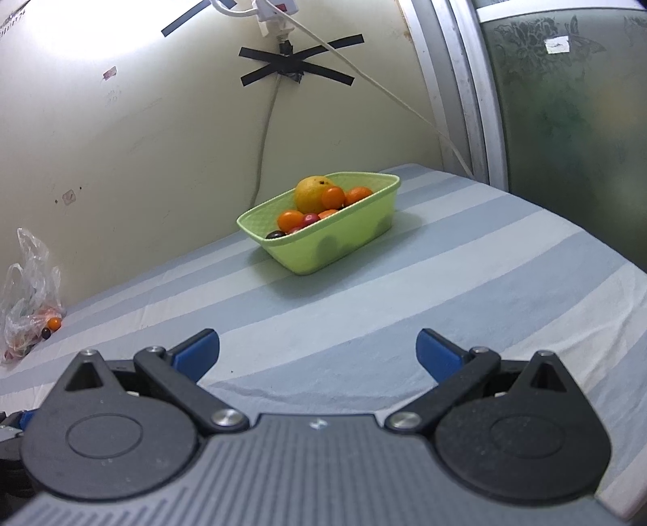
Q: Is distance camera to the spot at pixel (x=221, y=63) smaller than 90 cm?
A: Yep.
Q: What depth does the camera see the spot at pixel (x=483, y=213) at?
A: Roughly 30.8 cm from the viewpoint.
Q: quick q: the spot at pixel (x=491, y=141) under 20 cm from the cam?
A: Nope.
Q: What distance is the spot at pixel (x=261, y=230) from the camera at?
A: Approximately 42.6 cm.
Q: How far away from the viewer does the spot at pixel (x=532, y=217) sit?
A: Estimated at 26.5 cm.
